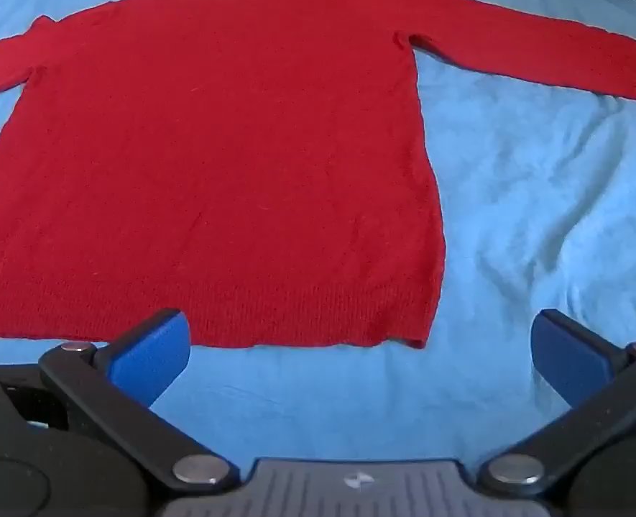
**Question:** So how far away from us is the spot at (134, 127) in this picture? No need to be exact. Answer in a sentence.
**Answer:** I'd estimate 51 centimetres.

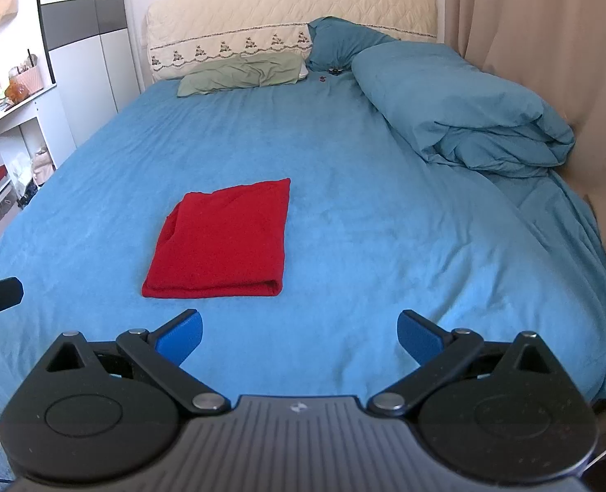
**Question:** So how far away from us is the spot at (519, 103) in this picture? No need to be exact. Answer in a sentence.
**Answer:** I'd estimate 51 centimetres.

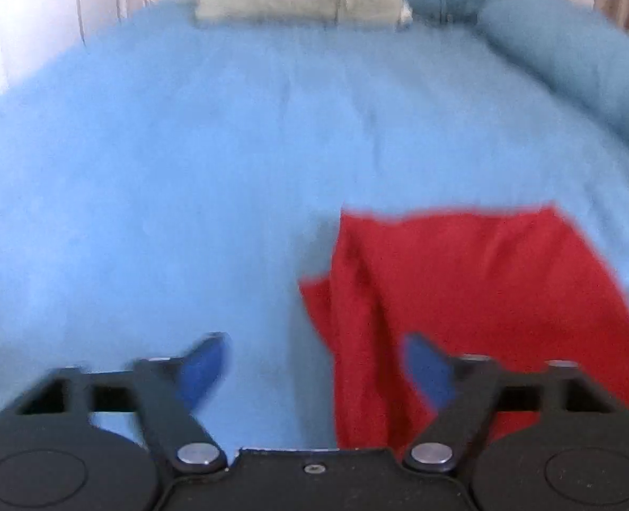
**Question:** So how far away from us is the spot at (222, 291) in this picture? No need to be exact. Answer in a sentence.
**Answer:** I'd estimate 26 centimetres.

